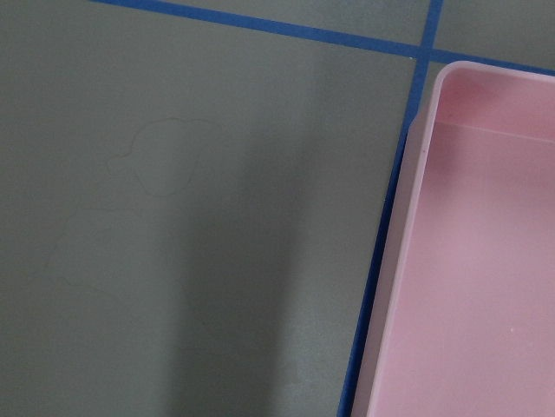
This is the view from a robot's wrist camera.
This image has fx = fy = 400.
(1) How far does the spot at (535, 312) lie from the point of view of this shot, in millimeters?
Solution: 320 millimeters
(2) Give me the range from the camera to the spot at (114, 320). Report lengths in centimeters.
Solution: 36 centimeters
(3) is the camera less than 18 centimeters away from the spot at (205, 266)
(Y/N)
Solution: N
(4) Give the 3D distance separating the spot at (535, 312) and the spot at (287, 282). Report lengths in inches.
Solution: 8 inches
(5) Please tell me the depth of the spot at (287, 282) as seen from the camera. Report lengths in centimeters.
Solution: 34 centimeters
